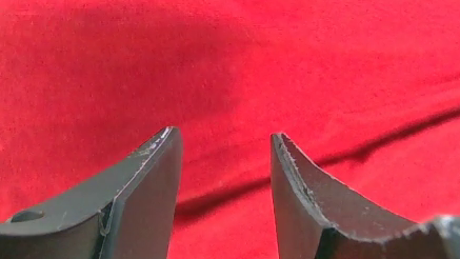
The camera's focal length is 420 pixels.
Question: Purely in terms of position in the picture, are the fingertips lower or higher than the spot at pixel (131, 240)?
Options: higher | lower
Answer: higher

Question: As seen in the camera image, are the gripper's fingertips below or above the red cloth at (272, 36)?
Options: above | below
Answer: below

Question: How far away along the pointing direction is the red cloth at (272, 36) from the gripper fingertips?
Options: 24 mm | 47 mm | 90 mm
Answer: 47 mm

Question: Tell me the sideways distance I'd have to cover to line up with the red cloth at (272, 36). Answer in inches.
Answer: 0.7 in right

